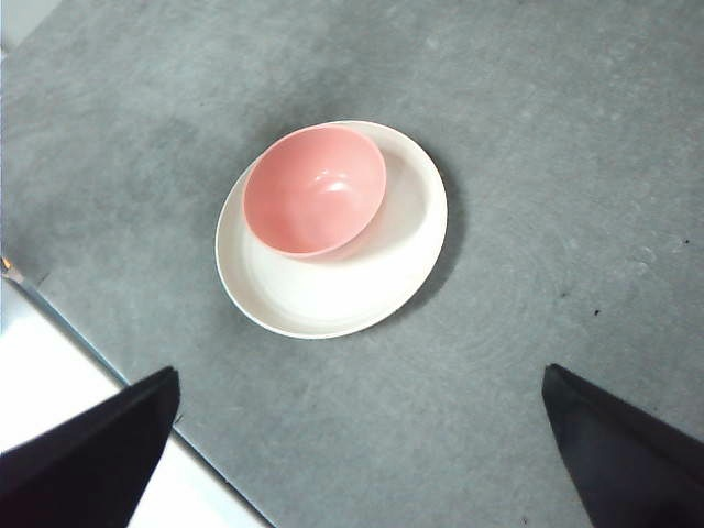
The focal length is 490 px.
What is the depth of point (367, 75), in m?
0.500
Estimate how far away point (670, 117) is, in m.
0.401
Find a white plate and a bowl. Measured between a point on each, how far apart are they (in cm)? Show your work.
White plate: pixel (331, 296), depth ≈ 40.4 cm
Bowl: pixel (316, 186), depth ≈ 44.0 cm
Offset across the image ≈ 9.7 cm
Depth offset = 44.0 - 40.4 = 3.6 cm
Total distance = √(offset across the image² + depth offset²) = √(9.7² + 3.6²) = 10.3 cm
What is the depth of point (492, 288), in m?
0.378
